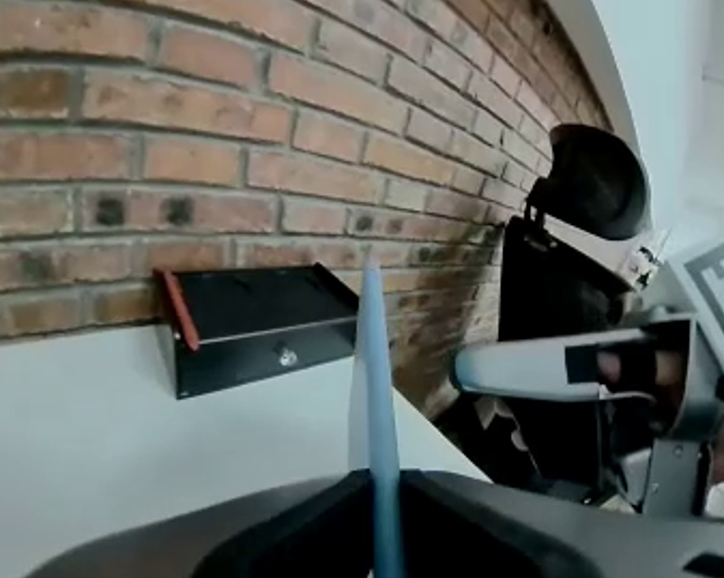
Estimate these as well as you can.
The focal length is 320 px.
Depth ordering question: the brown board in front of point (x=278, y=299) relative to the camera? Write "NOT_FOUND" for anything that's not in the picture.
NOT_FOUND
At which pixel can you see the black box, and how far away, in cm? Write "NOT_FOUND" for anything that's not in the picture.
(x=250, y=329), 33.0 cm
